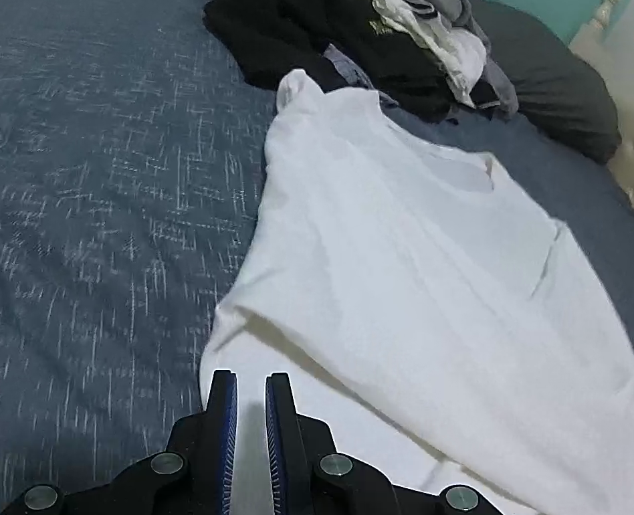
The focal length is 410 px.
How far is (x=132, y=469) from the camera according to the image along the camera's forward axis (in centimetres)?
6.7

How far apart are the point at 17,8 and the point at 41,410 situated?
377 millimetres

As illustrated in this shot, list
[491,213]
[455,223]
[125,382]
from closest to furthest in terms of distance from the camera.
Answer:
1. [125,382]
2. [455,223]
3. [491,213]

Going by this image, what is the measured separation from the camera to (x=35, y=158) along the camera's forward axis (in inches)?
6.56

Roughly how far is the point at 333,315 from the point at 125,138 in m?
0.150

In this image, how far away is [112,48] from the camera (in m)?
0.268

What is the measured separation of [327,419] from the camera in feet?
0.509

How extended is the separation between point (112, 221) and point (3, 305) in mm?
64

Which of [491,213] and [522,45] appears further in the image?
[522,45]

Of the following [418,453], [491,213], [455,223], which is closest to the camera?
[418,453]

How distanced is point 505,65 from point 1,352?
37.14 inches

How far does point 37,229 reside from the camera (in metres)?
0.143

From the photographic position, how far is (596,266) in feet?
1.625

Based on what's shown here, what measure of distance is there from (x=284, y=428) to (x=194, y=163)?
172 mm

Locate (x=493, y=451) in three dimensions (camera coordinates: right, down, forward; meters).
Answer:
(0.095, 0.097, 0.183)

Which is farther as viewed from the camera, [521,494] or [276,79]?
[276,79]

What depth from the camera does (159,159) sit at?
210mm

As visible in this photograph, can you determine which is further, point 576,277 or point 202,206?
point 576,277

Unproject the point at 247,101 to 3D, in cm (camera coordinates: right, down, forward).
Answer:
(-5.0, -11.9, 29.5)

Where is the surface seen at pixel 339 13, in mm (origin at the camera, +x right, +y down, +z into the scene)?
(40, -307, 456)

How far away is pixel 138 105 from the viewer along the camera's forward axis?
0.234 metres

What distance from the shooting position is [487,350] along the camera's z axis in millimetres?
229

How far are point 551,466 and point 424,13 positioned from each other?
0.556 m
